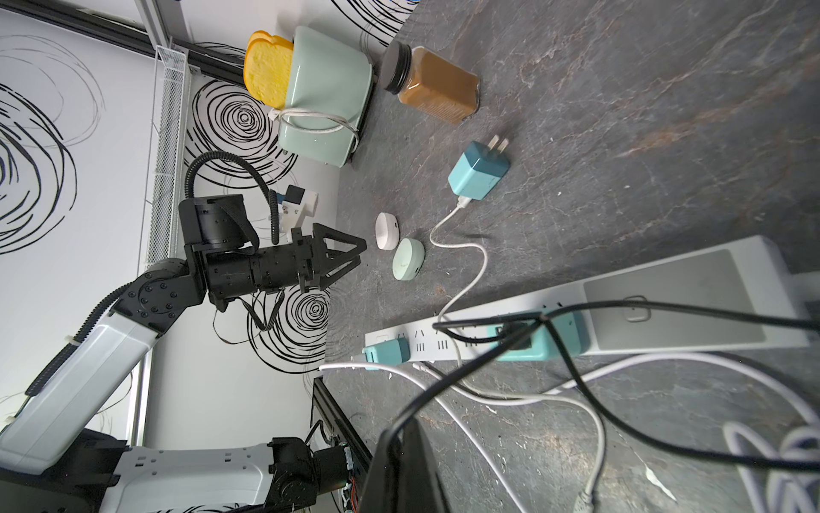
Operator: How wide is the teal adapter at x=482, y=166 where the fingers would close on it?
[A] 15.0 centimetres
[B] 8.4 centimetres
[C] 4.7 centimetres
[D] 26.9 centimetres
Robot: C
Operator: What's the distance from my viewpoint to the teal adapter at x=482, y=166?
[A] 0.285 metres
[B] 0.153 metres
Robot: A
